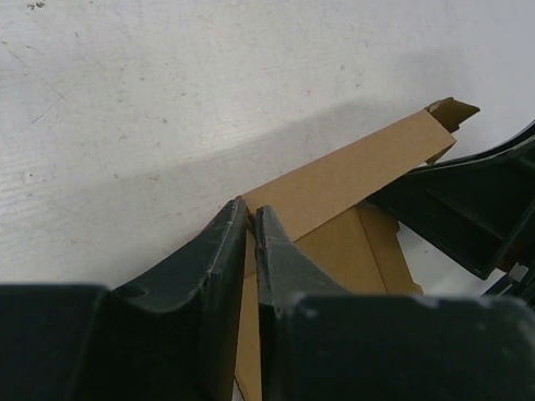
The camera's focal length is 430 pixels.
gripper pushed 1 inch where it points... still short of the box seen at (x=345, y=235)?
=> yes
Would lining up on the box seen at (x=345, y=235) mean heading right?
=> yes
